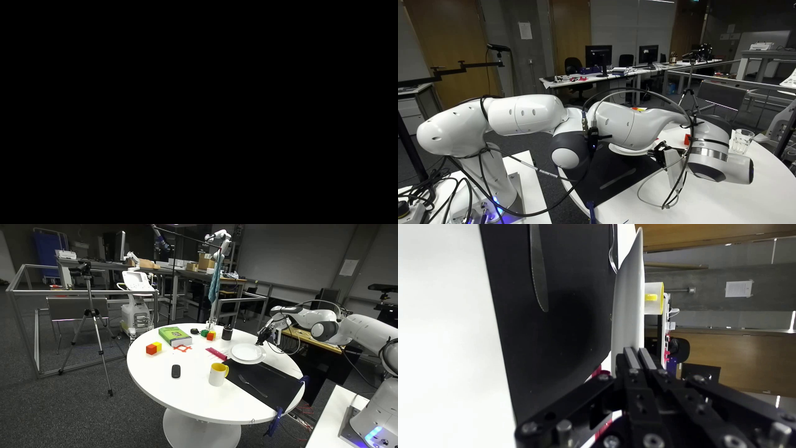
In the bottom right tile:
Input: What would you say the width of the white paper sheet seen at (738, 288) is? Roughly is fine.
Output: 28 centimeters
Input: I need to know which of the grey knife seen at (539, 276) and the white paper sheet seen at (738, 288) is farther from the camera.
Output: the white paper sheet
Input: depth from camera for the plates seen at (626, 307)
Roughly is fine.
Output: 20 centimeters
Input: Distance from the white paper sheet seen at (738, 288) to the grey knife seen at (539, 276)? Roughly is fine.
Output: 452 centimeters
